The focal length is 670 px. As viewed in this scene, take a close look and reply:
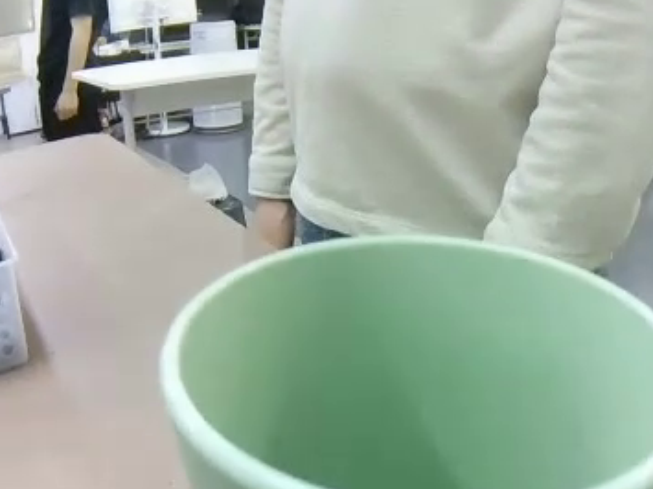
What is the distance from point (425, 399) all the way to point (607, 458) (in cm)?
3.7

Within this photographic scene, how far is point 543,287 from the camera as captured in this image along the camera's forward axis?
4.22 inches

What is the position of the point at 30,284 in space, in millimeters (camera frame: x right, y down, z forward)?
(-260, 28, 552)

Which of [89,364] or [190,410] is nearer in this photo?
[190,410]

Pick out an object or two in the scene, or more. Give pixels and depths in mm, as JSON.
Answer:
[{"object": "cup", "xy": [431, 466], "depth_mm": 128}]

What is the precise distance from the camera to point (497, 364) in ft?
0.38

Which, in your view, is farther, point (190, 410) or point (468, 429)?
point (468, 429)

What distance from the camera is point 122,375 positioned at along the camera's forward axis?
1.245 ft

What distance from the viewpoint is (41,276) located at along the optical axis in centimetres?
56.8

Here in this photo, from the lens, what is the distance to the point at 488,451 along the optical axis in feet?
0.40

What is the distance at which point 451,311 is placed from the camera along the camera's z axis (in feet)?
0.38

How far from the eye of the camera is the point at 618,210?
410 mm

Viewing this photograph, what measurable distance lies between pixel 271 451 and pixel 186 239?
48.9 cm

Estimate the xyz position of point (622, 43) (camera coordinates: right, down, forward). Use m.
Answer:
(0.176, -0.127, 0.369)

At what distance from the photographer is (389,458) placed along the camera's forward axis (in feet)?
0.42

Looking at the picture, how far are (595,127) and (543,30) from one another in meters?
0.08

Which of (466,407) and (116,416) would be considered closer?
(466,407)

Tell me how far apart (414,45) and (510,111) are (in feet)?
0.28
